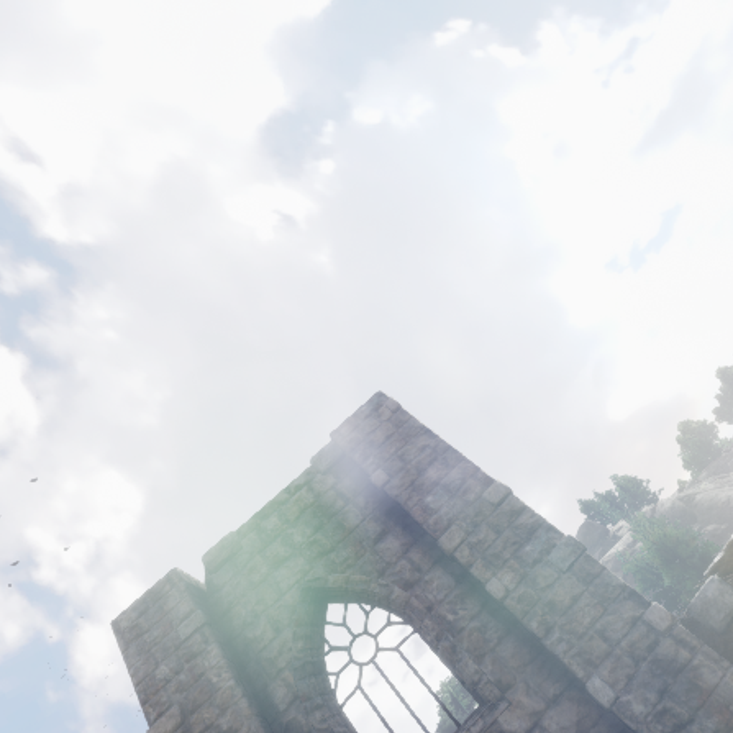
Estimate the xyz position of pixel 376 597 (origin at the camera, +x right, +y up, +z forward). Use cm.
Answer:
(17, -362, 785)

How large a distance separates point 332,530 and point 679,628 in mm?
5194

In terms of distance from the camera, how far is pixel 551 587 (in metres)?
6.58

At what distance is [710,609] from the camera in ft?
19.7

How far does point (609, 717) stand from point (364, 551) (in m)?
3.99

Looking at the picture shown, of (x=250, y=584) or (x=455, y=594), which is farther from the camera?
(x=250, y=584)

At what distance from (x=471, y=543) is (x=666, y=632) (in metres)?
2.65

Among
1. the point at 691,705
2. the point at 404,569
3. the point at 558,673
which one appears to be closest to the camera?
the point at 691,705

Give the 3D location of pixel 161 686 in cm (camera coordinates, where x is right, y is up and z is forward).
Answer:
(-297, -473, 757)

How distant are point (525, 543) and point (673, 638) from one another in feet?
6.79

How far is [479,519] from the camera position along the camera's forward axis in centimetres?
757

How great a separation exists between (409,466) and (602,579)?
3390 millimetres

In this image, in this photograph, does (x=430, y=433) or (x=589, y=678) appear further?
(x=430, y=433)

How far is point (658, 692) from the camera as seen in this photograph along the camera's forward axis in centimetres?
544

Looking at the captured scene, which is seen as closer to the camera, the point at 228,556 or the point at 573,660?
the point at 573,660

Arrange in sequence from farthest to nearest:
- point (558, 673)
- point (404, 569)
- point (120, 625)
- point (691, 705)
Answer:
1. point (120, 625)
2. point (404, 569)
3. point (558, 673)
4. point (691, 705)

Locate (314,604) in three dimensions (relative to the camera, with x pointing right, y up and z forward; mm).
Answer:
(-805, -3793, 8060)

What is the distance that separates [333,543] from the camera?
8.49 m

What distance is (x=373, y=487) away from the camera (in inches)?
352

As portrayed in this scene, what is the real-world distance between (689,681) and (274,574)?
600cm

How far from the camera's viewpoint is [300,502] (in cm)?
927

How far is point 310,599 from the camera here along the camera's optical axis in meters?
8.05

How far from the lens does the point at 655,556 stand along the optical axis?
34.8m
